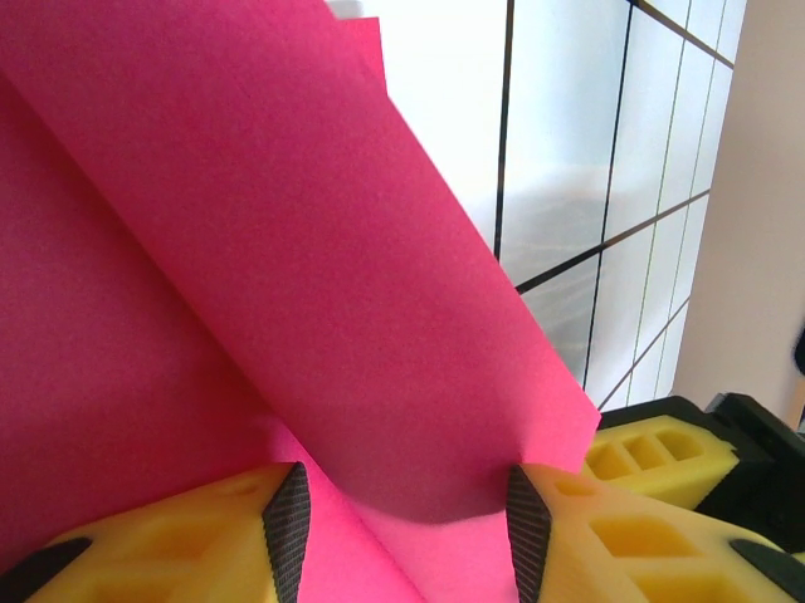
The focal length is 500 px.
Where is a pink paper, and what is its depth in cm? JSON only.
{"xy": [239, 132], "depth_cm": 6.3}
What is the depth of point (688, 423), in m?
0.142
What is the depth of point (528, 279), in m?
0.171
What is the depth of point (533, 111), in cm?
14.9
